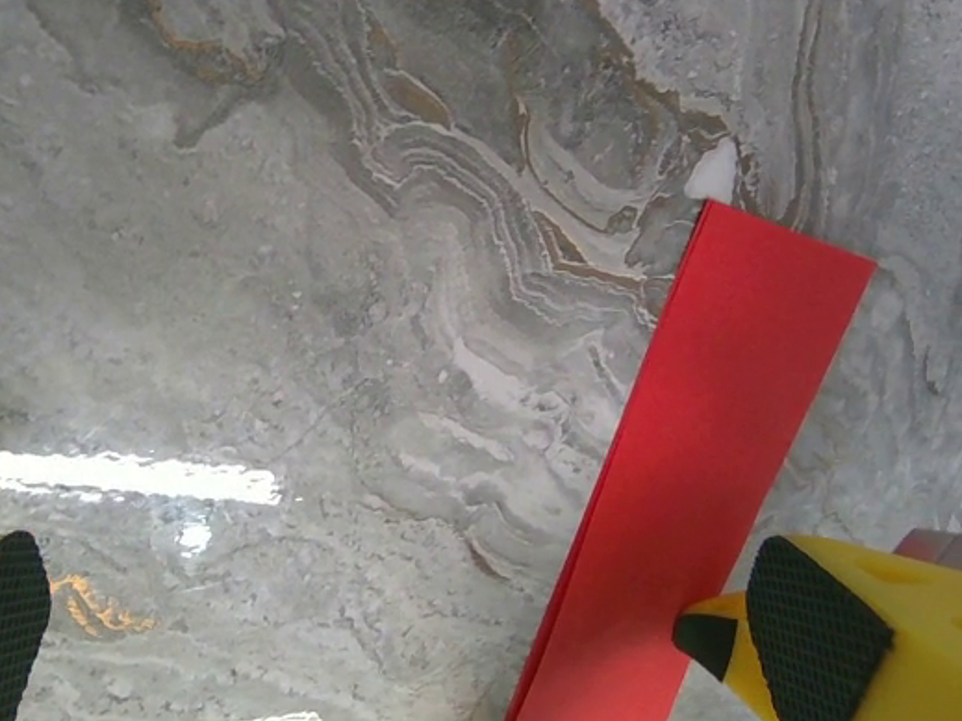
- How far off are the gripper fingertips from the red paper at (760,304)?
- 166mm
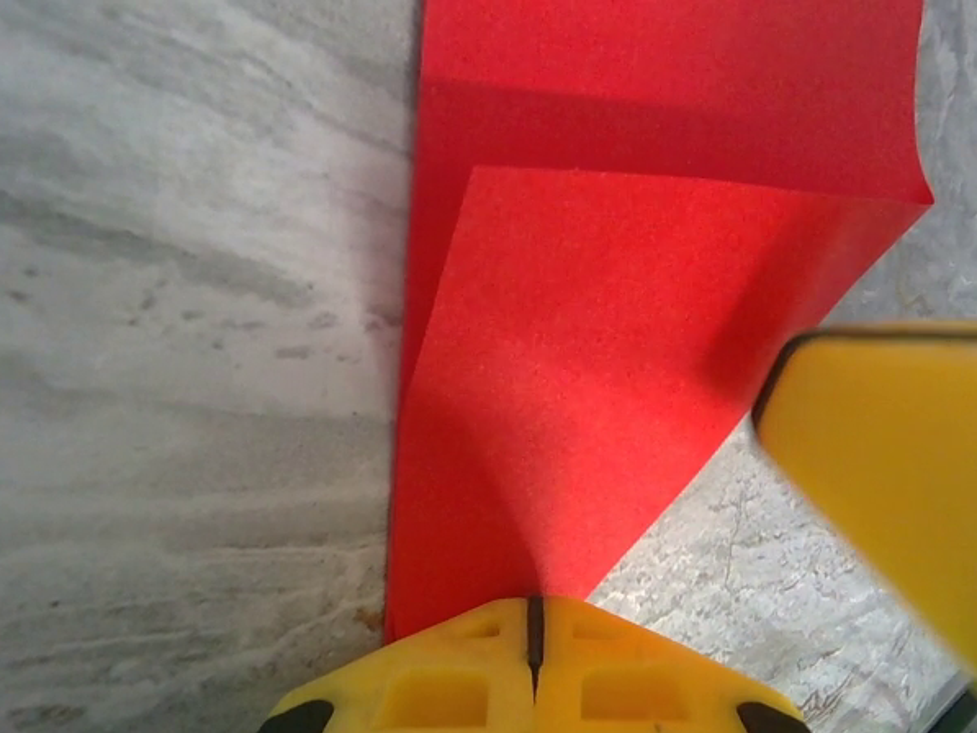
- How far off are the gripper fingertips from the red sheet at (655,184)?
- 65mm
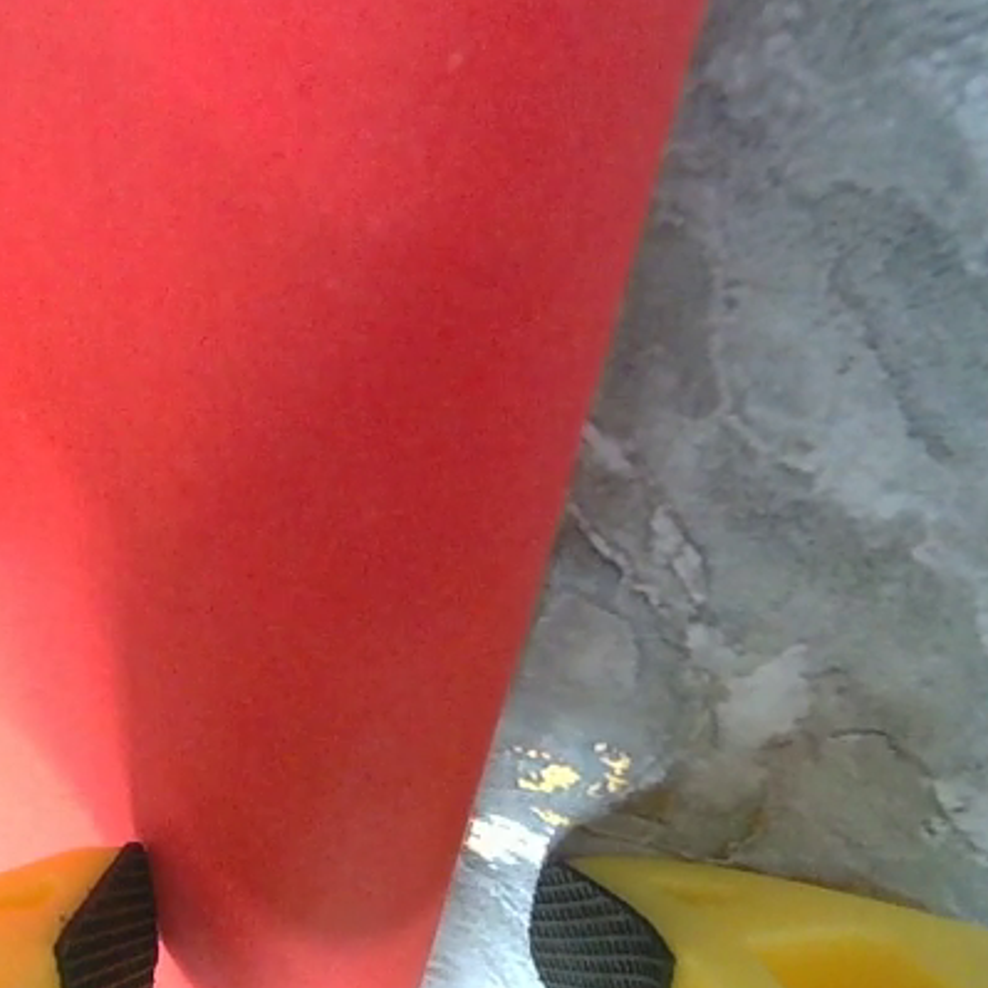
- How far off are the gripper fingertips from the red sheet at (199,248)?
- 61mm
